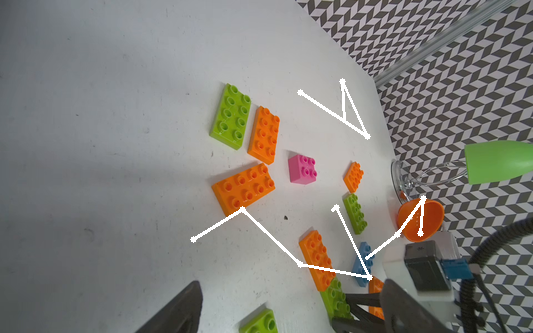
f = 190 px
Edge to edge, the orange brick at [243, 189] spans 32 mm.
